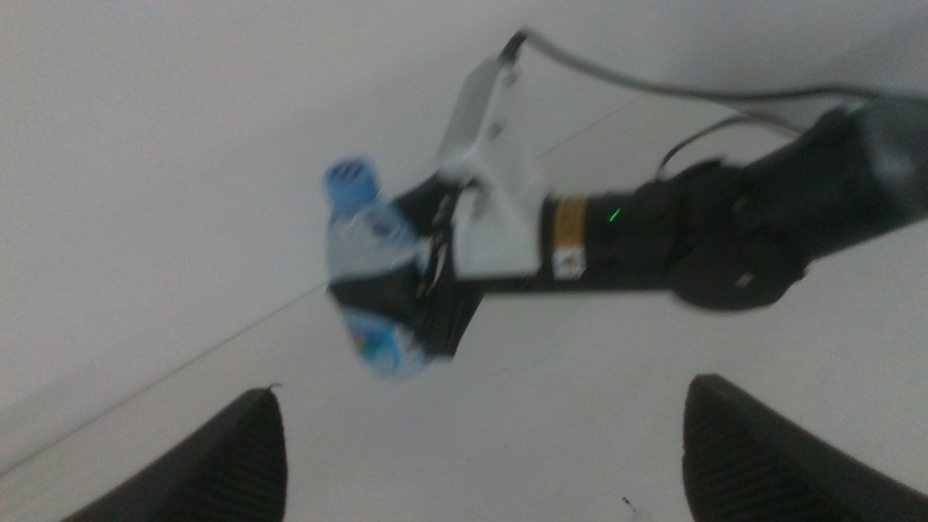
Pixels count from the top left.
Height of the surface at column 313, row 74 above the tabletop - 21 centimetres
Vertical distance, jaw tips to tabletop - 33 centimetres
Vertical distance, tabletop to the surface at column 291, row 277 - 3 centimetres
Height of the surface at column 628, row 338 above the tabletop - 0 centimetres
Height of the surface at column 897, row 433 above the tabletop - 0 centimetres
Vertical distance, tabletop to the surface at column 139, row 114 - 23 centimetres
